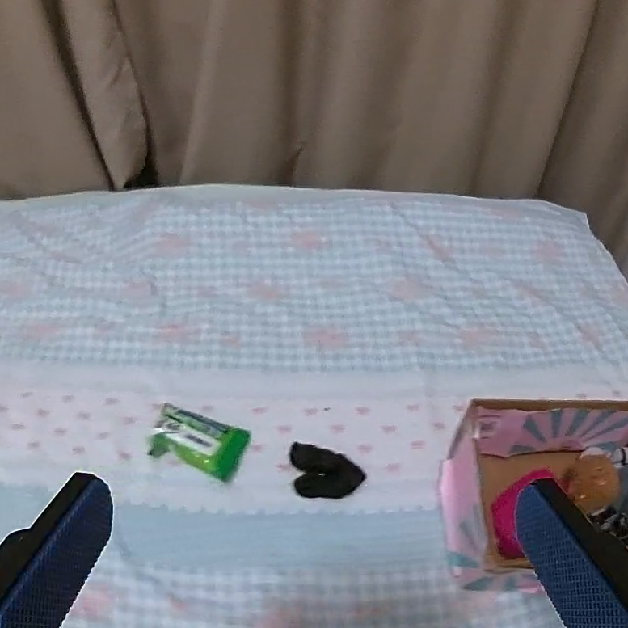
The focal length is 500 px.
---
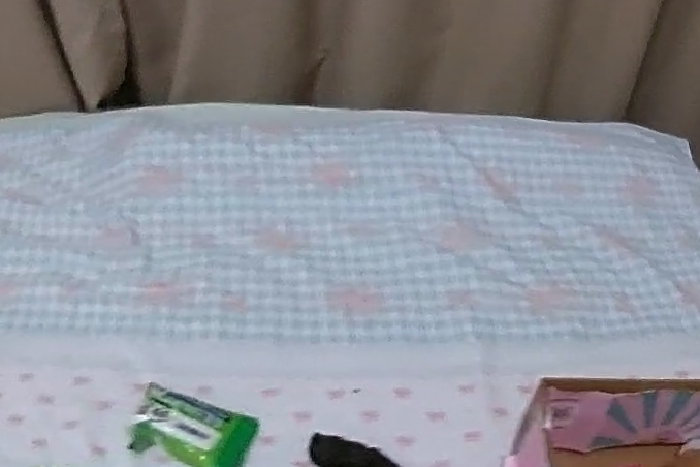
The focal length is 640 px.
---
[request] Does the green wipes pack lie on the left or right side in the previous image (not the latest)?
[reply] left
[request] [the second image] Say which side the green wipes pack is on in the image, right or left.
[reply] left
